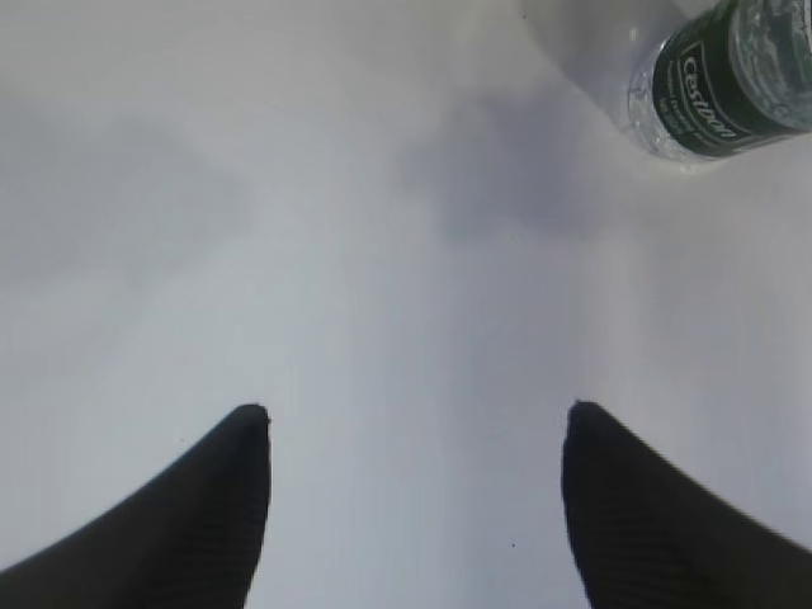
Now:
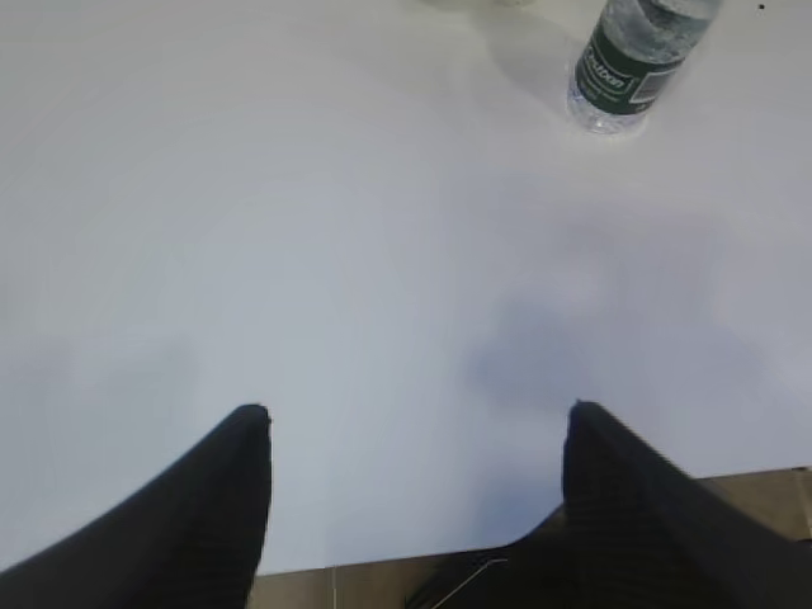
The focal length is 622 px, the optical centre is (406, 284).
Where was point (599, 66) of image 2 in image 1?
[702, 101]
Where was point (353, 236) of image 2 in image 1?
[287, 318]
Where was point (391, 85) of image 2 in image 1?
[355, 56]
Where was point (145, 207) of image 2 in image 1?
out of view
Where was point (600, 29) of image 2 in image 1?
[720, 48]
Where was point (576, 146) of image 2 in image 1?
[629, 180]
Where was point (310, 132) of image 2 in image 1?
[221, 138]
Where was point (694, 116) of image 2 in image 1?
[807, 135]
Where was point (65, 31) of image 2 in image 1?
out of view
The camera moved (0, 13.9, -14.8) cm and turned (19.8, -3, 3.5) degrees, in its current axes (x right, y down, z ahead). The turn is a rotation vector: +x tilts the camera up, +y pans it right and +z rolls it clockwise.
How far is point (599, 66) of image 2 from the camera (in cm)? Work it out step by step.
In image 1: (702, 101)
Lens distortion: small
Corrected for the turn = (702, 101) rotated by (-19.8, 3, -3.5) degrees = (724, 301)
Parallax in y = 301 − 66 = 235 px
Pixels from centre = 301 − 284 = 17 px
Depth = (focal length × move down − pixels from centre × move ahead) ÷ parallax = (622 × 13.9 − 17 × (-14.8)) ÷ 235 = (8645.8 − (-251.6)) ÷ 235 = 8897.4 ÷ 235 = 37.9 cm
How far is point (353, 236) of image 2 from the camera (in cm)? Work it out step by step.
In image 1: (287, 318)
Lens distortion: small
Corrected for the turn = (287, 318) rotated by (-19.8, 3, -3.5) degrees = (321, 553)
Parallax in y = 553 − 236 = 317 px
Pixels from centre = 553 − 284 = 269 px
Depth = (focal length × move down − pixels from centre × move ahead) ÷ parallax = (622 × 13.9 − 269 × (-14.8)) ÷ 317 = (8645.8 − (-3981.2)) ÷ 317 = 12627 ÷ 317 = 39.8 cm
